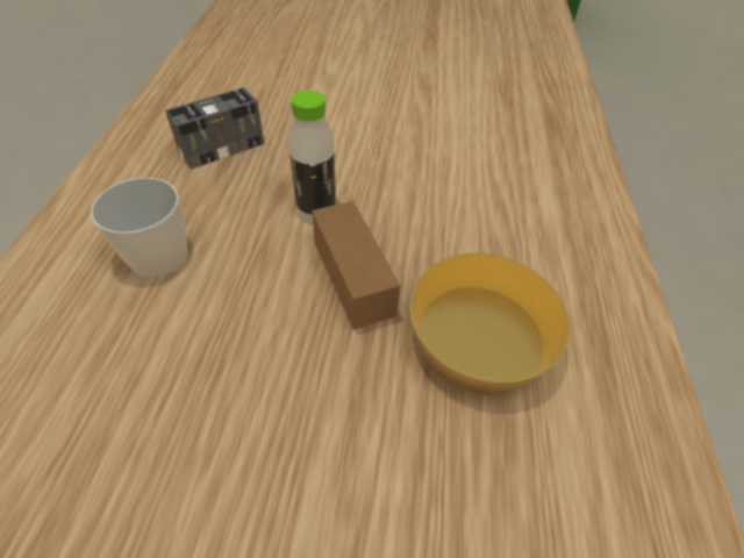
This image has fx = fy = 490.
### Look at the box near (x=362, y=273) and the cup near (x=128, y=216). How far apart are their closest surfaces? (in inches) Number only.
4.7

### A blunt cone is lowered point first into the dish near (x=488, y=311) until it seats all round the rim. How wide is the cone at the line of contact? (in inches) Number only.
5.0

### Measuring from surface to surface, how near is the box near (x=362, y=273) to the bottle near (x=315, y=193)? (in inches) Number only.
1.0

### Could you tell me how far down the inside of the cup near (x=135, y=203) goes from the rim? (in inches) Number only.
2.5

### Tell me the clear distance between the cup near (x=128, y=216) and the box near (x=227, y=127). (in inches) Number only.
3.9

